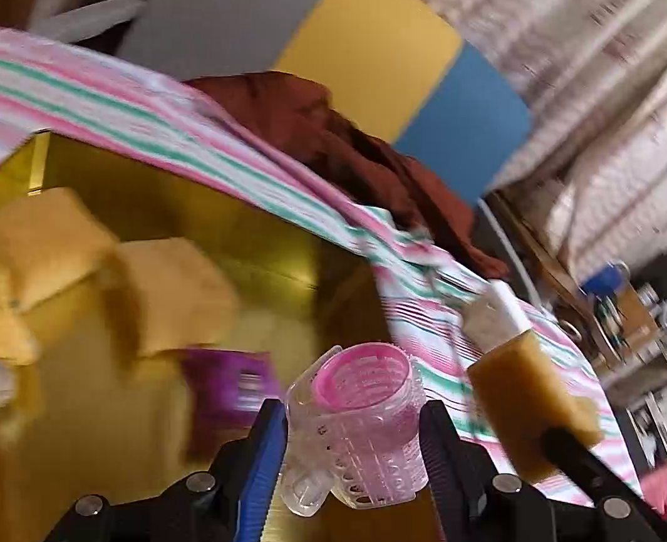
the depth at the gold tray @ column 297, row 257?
0.295 m
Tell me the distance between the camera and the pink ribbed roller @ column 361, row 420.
0.114 m
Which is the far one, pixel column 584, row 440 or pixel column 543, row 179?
Pixel column 543, row 179
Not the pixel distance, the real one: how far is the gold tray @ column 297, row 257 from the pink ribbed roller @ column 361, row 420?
0.193 m
